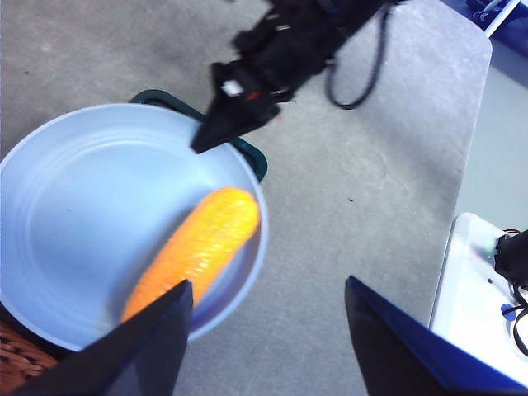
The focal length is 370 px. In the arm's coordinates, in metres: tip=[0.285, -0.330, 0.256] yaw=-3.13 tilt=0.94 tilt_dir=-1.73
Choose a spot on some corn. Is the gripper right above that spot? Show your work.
Corn: pixel (194, 248)
Going straight down, the gripper lands at: (209, 379)
Offset right in the picture ≈ -0.025 m
Offset up in the picture ≈ 0.081 m
Picture right, in the arm's axes = (cos(yaw), sin(yaw)) = (cos(-3.13), sin(-3.13)) = (-1.000, -0.012)
Picture up, in the arm's axes = (-sin(yaw), cos(yaw)) = (0.012, -1.000)
Move = offset right × picture right + offset up × picture up = -0.025 × (-1.000, -0.012) + 0.081 × (0.012, -1.000) = (0.026, -0.081) m
New position = tip + move = (0.285, -0.330) + (0.026, -0.081) = (0.311, -0.411) m
Distance to move = √(0.026² + (-0.081)²) = 0.085 m
Lined up (within 0.02 m)? 0.085 ≥ 0.02, so no
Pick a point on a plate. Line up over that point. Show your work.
Plate: pixel (75, 207)
Going straight down, the gripper lands at: (209, 379)
Offset right in the picture ≈ -0.126 m
Offset up in the picture ≈ 0.124 m
Picture right, in the arm's axes = (cos(yaw), sin(yaw)) = (cos(-3.13), sin(-3.13)) = (-1.000, -0.012)
Picture up, in the arm's axes = (-sin(yaw), cos(yaw)) = (0.012, -1.000)
Move = offset right × picture right + offset up × picture up = -0.126 × (-1.000, -0.012) + 0.124 × (0.012, -1.000) = (0.127, -0.122) m
New position = tip + move = (0.285, -0.330) + (0.127, -0.122) = (0.412, -0.452) m
Distance to move = √(0.127² + (-0.122)²) = 0.176 m
Lined up to begin with (within 0.02 m)? 0.176 ≥ 0.02, so no
